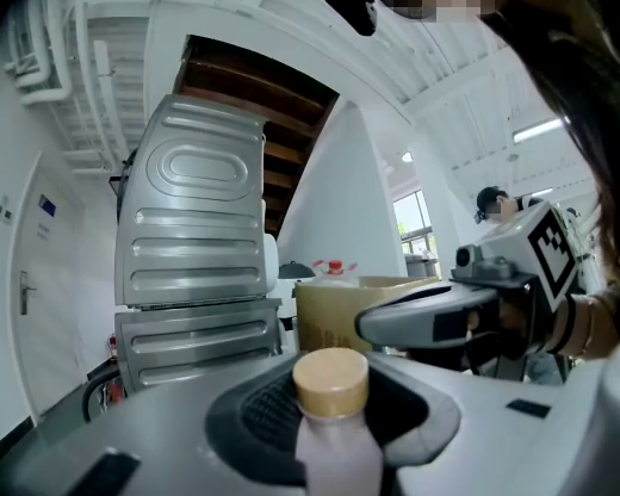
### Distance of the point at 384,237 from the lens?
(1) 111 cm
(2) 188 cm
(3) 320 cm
(1)

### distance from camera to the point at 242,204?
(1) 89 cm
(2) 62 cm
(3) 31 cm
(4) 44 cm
(2)

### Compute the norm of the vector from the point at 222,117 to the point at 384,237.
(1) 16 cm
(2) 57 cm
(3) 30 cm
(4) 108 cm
(4)

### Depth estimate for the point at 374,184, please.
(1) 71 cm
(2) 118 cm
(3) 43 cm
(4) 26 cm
(2)

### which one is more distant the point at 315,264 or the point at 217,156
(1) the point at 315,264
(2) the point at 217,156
(1)

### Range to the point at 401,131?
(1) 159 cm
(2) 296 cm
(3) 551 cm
(1)

